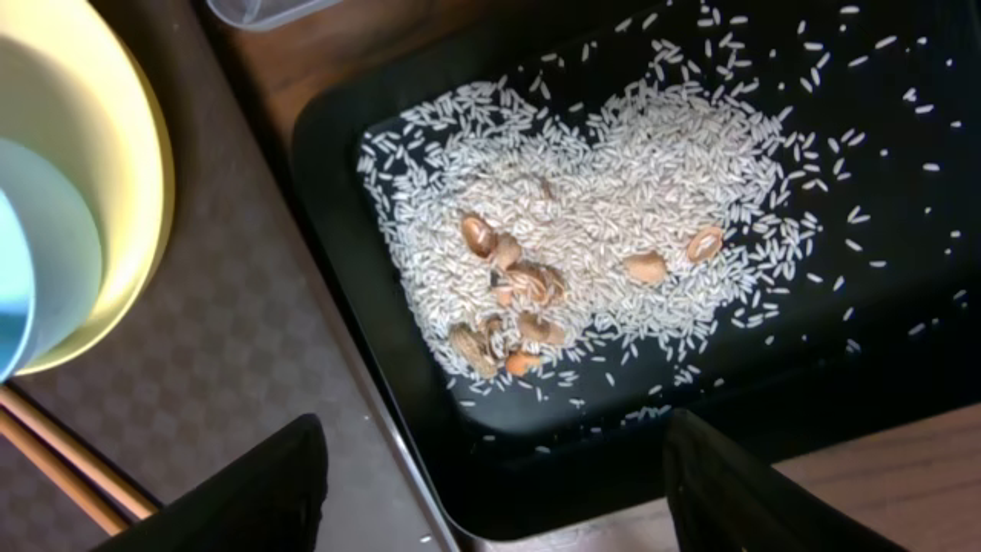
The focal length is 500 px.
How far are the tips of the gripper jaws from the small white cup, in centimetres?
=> I estimate 19.7cm.
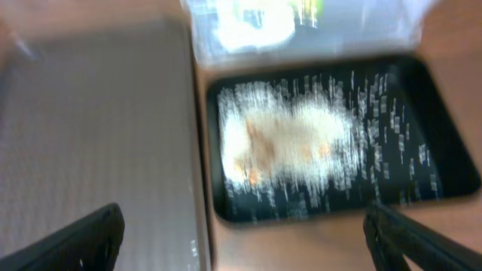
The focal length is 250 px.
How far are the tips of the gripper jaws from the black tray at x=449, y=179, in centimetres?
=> I estimate 30.1cm.
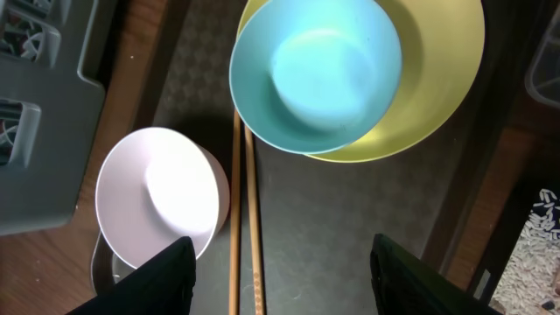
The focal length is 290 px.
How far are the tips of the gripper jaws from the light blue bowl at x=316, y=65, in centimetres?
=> I estimate 18.9cm.
